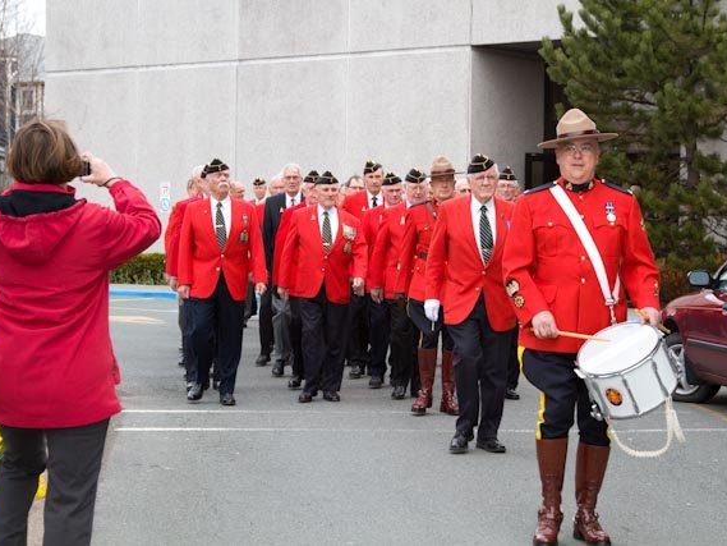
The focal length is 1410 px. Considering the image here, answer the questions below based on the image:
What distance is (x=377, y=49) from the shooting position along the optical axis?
28.3 metres

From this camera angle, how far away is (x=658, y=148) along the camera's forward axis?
2110cm

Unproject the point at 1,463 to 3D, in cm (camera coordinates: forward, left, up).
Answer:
(541, 139, -73)

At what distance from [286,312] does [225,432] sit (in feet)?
13.3

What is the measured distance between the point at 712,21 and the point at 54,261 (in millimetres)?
16761

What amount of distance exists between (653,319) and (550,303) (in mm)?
527

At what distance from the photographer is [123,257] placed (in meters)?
5.28

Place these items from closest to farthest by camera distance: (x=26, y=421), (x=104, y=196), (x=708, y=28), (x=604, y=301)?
(x=26, y=421), (x=604, y=301), (x=708, y=28), (x=104, y=196)

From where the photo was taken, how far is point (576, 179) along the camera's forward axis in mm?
7048

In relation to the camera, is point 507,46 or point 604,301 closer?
point 604,301

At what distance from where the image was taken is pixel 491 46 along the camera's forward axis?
87.8 ft

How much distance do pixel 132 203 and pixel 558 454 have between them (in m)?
2.70

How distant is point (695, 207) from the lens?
67.7 ft

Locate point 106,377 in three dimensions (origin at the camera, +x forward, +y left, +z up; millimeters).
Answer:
(5299, 967, -394)

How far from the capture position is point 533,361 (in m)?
7.01

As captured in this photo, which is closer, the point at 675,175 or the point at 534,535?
the point at 534,535

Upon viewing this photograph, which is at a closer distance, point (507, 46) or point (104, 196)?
point (507, 46)

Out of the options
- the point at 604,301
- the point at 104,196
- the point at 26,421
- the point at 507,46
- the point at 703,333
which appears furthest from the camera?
the point at 104,196

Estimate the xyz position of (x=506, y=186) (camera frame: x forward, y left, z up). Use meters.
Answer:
(13.29, -1.35, 0.82)

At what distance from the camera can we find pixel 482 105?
88.3 feet

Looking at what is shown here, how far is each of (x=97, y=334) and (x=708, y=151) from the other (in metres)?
18.8

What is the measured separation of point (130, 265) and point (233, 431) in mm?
20845

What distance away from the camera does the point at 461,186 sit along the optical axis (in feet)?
44.1
